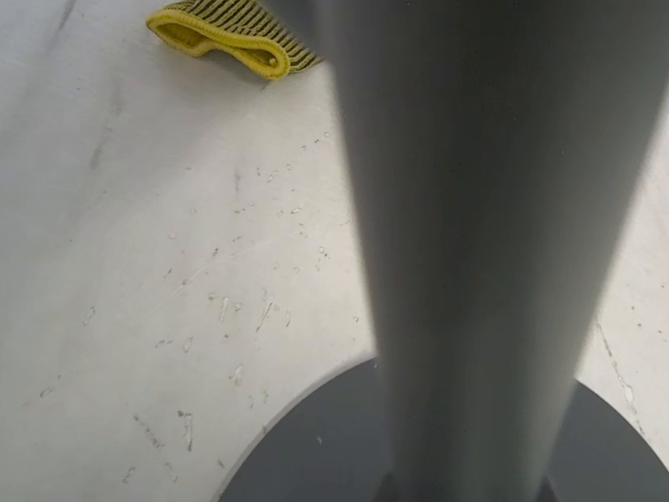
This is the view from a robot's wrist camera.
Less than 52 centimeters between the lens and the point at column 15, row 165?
Yep

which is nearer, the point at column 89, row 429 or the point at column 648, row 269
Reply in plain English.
The point at column 89, row 429 is the nearer one.

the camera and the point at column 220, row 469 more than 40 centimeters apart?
Nope

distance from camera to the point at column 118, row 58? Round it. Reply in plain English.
Roughly 27 centimeters.

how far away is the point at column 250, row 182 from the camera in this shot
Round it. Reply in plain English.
23 centimeters, roughly.

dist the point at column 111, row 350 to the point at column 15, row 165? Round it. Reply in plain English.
About 9 centimeters apart.

